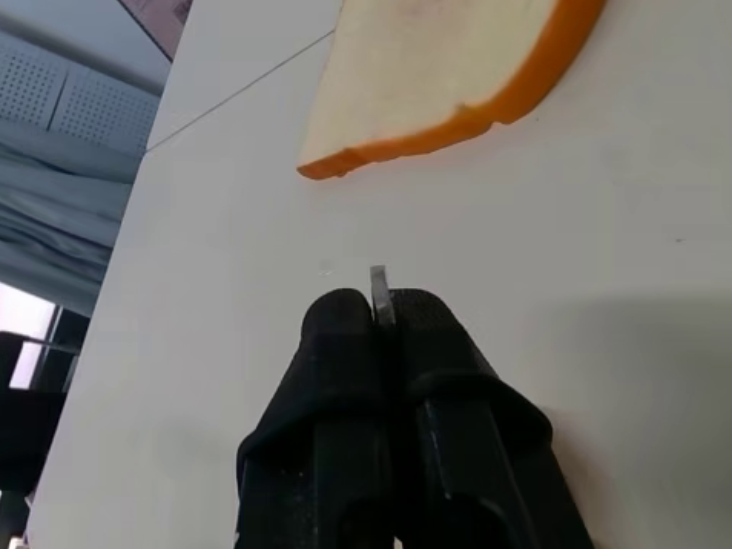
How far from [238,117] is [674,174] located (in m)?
0.304

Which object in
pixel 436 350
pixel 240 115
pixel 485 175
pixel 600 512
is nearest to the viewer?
pixel 436 350

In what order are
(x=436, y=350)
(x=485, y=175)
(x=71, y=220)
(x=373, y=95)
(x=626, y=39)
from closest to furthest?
(x=436, y=350)
(x=626, y=39)
(x=485, y=175)
(x=373, y=95)
(x=71, y=220)

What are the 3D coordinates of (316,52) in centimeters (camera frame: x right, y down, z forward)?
(-2.5, -11.5, 30.9)

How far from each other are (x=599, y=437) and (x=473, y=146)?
9.4 centimetres

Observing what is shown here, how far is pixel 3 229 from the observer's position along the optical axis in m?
1.245

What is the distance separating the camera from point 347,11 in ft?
0.856

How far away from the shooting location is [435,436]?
0.063 m

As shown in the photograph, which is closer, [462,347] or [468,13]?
[462,347]

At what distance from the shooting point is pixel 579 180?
5.86 inches

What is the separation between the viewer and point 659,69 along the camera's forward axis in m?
0.141

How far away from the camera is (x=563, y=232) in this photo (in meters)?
0.148

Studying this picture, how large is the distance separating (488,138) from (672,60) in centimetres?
5.3

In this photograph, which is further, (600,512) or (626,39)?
(626,39)

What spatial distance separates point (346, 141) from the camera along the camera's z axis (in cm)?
22.5

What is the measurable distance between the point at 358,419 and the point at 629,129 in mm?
110

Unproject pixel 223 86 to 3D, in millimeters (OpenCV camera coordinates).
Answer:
(-106, -140, 438)

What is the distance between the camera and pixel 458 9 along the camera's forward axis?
0.624 feet

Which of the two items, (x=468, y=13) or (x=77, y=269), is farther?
(x=77, y=269)

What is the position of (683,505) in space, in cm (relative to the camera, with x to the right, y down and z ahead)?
(5.4, 4.0, 11.0)

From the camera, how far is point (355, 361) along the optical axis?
0.071 meters
